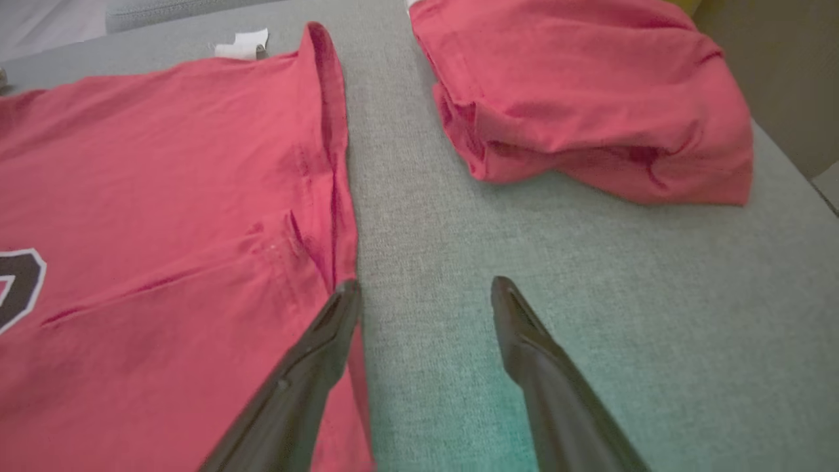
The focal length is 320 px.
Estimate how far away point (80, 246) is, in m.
0.146
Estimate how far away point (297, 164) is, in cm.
16.5
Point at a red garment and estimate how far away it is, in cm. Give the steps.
Position in the image: (586, 90)
Edges: (436, 102), (744, 102)
Apparent span = 744 - 436 = 308 px
Actual span: about 14.6 cm
Depth = focal length * actual span / apparent span = 320 * 14.6 / 308 = 15.2 cm
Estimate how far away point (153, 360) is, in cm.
11.6
